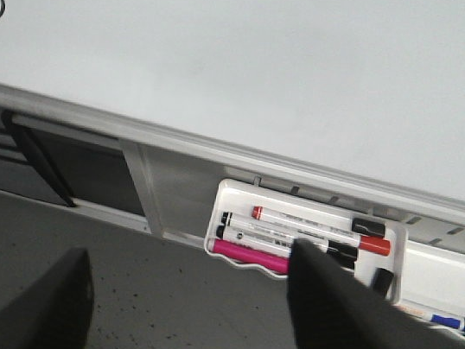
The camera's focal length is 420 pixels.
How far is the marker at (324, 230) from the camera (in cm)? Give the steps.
Real span ≈ 14.5 cm
Edge pixels: (252, 211), (390, 249)
Apparent span = √((390 - 252)² + (249 - 211)²) = 143 px
Depth = focal length · real span / apparent span = 420 · 14.5 / 143 = 42.6 cm
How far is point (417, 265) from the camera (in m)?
0.478
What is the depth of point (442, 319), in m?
0.454
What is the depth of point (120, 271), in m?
1.098
